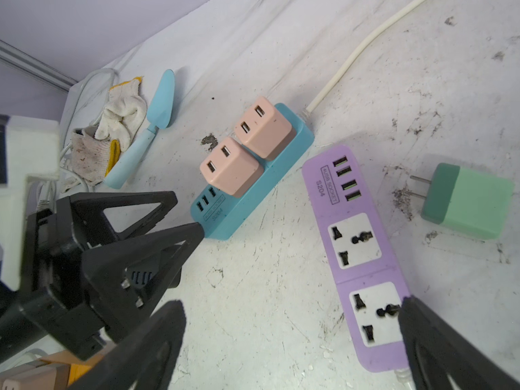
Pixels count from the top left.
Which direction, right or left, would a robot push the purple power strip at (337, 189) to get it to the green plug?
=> Right.
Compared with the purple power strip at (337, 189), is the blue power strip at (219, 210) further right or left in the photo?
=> Left.
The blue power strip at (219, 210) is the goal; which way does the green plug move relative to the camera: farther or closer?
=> Farther.
